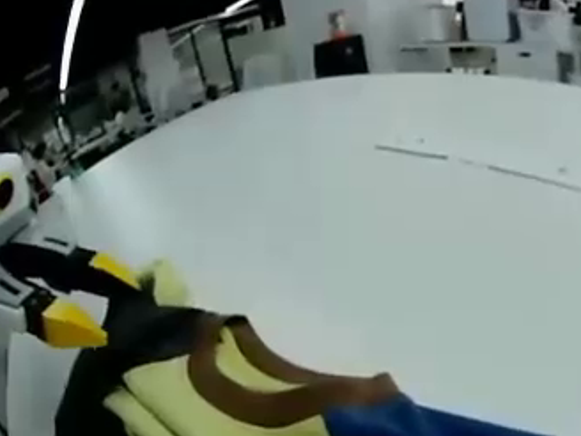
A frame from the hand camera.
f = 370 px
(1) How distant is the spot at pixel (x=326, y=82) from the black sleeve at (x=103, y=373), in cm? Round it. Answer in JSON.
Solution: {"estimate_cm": 122}
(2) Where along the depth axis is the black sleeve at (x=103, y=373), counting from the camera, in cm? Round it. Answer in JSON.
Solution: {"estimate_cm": 24}
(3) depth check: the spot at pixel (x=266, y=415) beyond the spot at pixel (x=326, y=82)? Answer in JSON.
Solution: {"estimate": false}
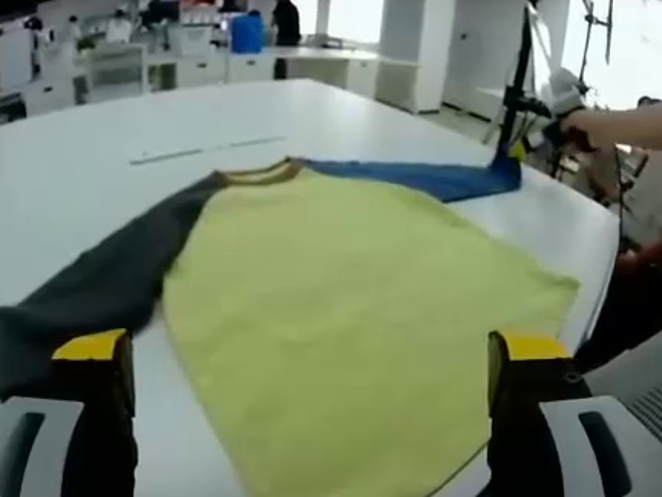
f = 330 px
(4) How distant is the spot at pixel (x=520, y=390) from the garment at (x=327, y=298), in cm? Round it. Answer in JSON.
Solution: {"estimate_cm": 21}
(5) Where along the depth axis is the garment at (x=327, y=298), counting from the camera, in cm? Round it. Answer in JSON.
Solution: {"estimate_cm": 28}
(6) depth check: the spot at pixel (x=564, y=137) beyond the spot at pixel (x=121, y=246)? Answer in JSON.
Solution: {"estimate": true}
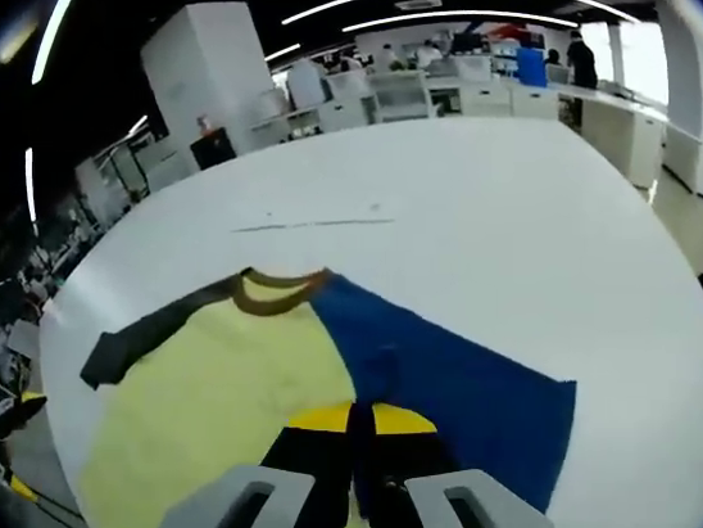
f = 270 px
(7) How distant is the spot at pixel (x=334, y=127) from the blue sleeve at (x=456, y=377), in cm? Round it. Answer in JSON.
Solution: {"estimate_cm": 232}
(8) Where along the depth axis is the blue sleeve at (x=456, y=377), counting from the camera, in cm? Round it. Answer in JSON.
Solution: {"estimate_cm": 18}
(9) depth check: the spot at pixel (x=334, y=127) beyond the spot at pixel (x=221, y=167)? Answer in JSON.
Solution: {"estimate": true}
